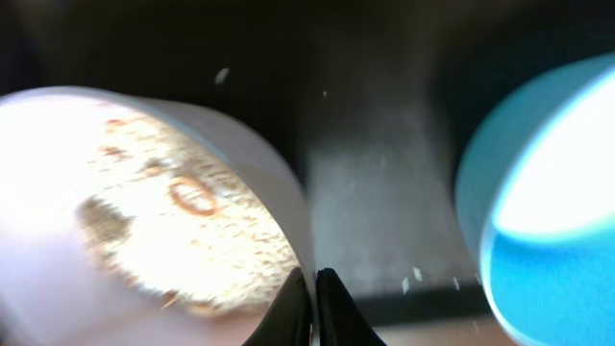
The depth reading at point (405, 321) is 172 mm.
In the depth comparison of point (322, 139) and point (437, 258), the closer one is point (322, 139).
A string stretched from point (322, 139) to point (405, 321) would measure 114 mm.
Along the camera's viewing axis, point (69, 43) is 117 mm out.
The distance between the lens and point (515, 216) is 145 mm.
